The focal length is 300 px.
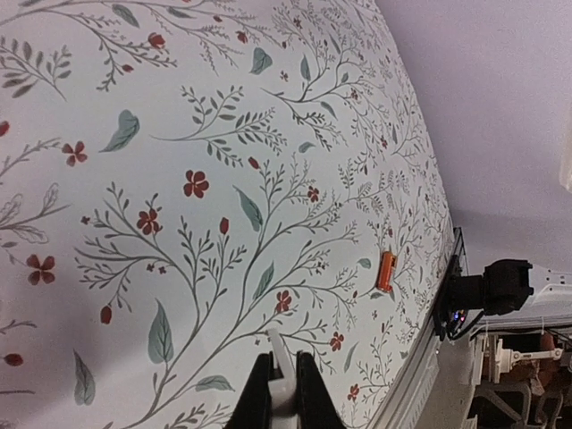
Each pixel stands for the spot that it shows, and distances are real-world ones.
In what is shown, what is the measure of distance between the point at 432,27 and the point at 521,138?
0.30 metres

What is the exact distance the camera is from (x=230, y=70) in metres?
0.20

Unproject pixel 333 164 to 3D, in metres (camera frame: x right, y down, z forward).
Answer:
(0.045, -0.040, 0.270)

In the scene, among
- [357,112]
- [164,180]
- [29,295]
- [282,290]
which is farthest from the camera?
[357,112]

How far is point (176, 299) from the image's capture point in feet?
0.47

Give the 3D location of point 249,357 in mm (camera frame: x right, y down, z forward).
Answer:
(-20, 90, 170)

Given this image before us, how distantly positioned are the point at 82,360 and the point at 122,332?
0.02 metres

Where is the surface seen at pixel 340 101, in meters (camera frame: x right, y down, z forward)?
(0.059, -0.114, 0.303)

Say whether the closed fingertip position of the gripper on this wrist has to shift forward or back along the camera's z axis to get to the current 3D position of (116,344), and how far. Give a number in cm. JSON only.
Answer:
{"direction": "forward", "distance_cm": 2.4}

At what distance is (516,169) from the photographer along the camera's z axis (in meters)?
0.52

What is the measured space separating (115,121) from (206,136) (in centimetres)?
5.6

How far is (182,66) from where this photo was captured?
168 mm

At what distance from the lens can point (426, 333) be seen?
0.40 metres

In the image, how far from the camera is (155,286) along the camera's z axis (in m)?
0.14

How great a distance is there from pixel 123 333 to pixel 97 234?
4.8 centimetres

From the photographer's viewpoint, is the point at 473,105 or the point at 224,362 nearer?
the point at 224,362

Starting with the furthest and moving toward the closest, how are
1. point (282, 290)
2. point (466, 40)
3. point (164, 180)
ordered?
point (466, 40)
point (282, 290)
point (164, 180)

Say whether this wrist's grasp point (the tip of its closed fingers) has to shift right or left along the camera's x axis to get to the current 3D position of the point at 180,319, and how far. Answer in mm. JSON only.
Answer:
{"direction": "left", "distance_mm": 53}

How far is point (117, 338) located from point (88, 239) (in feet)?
0.16

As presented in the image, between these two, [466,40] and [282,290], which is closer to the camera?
[282,290]

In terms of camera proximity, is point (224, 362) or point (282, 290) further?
point (282, 290)

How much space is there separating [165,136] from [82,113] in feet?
0.16

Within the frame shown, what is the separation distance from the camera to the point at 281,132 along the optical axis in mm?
225

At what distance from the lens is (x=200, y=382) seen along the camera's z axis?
143 millimetres

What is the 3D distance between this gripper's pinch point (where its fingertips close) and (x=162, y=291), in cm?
7.7

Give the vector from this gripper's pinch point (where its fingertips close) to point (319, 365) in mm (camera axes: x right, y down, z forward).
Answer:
(28, 67, 121)

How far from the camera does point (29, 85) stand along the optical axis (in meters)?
0.10
